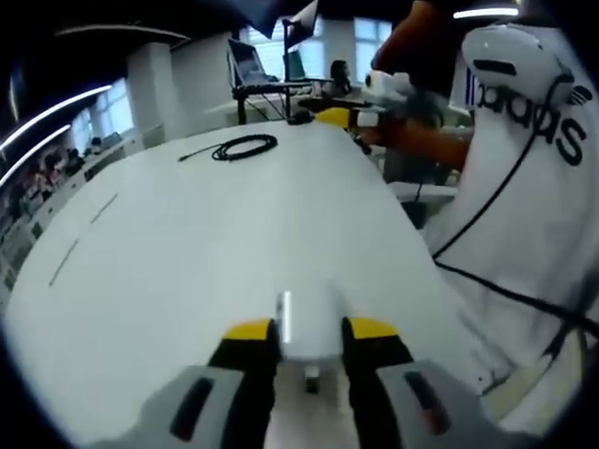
(1) What's the camera depth reading for the coil at column 234, row 147 in centimetres?
Solution: 46.0
(2) From this vantage point, how far off is the white charger adapter at column 307, row 328 in centimetres?
Solution: 9.0
(3) Give me the depth of the desk at column 205, row 245. I need it in centimetres.
Solution: 19.8
(4) What distance is the surface at column 215, row 156 from the camera at in centimetres?
Solution: 42.8
(5) I'd like to know which is nearer the camera: the surface at column 278, row 181 or the surface at column 190, row 239.
Solution: surface at column 190, row 239
(6) depth of the surface at column 154, row 117
I need it in centimetres.
Solution: 303.2
(7) What is the depth value of the surface at column 241, row 319 in centimetres?
Solution: 13.4
